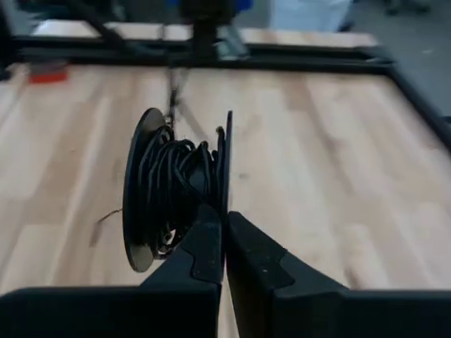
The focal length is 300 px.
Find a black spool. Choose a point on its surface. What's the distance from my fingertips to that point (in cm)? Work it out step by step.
Where the fingertips would meet: at (223, 222), depth ≈ 10.9 cm
Black spool: at (177, 173), depth ≈ 12.6 cm
Forward = object depth - fingertip depth = 12.6 - 10.9 = 1.7 cm
Right of the fingertips ≈ -1.8 cm
Down from the fingertips ≈ -1.7 cm
Total distance = sqrt(forward^2 + right^2 + down^2) = sqrt(1.7^2 + (-1.8)^2 + (-1.7)^2) = 3.0 cm
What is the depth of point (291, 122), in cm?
48.6
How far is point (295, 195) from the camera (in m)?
0.39
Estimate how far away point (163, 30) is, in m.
0.67
